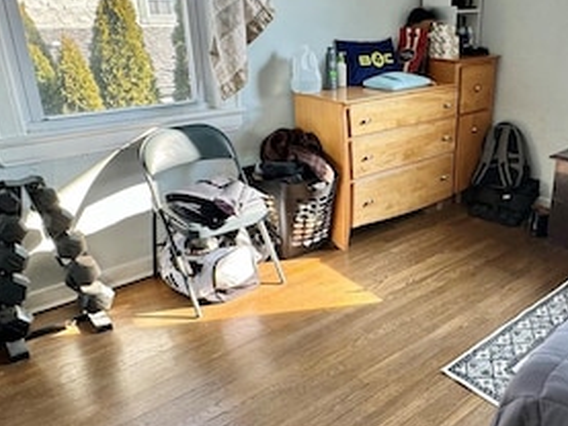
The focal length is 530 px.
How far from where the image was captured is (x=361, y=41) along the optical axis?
125 inches

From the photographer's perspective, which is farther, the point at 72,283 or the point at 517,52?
the point at 517,52

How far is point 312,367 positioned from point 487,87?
2.22 m

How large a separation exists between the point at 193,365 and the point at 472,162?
223 cm

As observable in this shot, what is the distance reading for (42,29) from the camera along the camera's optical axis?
2.44 m

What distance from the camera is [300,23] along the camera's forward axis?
9.72ft

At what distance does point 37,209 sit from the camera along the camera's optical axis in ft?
7.84

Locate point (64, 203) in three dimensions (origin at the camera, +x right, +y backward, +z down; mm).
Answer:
(-927, -2601, -47)

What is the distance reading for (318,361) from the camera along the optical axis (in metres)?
2.12

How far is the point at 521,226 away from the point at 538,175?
0.39 metres

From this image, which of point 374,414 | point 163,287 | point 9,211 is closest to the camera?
point 374,414

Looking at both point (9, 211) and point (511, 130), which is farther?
point (511, 130)

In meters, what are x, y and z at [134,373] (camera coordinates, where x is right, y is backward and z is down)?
(-0.53, -2.17, 0.61)

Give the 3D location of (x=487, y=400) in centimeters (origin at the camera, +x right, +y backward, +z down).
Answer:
(74, -180, 67)

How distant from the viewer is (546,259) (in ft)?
8.82

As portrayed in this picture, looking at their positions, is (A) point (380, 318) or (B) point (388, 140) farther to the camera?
(B) point (388, 140)

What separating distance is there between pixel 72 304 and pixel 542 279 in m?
2.26

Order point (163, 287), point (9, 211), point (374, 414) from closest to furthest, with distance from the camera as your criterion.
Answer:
1. point (374, 414)
2. point (9, 211)
3. point (163, 287)

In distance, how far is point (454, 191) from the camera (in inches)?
133

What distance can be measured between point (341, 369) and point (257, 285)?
787 mm

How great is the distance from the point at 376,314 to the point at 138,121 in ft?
4.69

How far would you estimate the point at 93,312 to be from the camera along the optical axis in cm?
249

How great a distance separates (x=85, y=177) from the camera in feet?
8.56
